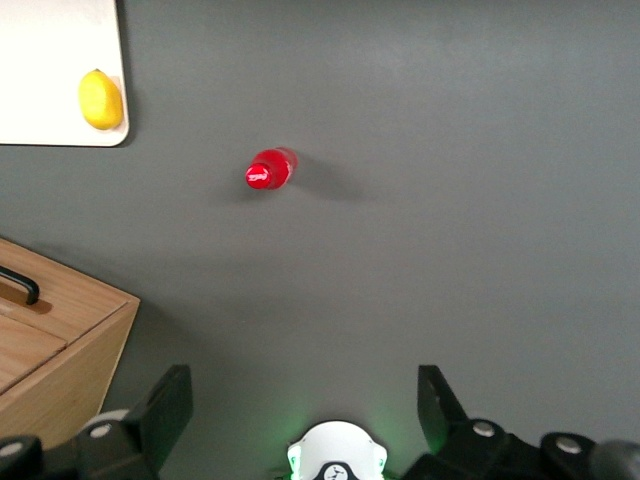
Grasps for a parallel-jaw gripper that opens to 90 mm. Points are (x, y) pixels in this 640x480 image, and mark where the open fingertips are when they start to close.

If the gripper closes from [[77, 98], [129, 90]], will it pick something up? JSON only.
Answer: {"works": true}

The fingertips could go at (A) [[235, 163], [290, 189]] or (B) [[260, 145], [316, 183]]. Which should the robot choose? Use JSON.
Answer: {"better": "A", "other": "slips"}

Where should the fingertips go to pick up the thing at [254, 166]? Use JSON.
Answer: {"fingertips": [[255, 151], [280, 192]]}

